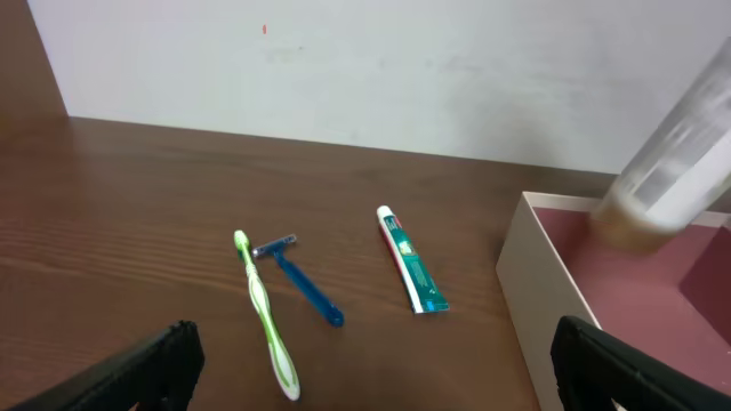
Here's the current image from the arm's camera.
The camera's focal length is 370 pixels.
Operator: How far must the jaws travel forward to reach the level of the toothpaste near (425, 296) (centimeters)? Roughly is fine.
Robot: 19 centimeters.
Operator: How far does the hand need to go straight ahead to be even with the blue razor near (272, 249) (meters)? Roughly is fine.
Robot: 0.24 meters.
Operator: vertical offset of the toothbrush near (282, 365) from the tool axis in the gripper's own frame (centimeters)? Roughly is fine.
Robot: Down: 14 centimeters.
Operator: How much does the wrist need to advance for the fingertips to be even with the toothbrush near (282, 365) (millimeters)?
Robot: 109 millimeters.
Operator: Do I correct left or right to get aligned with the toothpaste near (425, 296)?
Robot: Right.
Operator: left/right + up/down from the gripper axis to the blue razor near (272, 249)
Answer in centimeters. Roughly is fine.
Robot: Left: 10 centimeters and down: 13 centimeters.
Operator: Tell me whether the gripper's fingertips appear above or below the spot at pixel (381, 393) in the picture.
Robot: Above.
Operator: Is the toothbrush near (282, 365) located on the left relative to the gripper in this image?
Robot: Yes.
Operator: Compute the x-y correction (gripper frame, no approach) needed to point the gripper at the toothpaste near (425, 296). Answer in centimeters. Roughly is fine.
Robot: Right: 5 centimeters and down: 14 centimeters.
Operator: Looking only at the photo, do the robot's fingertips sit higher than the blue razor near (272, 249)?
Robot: No.
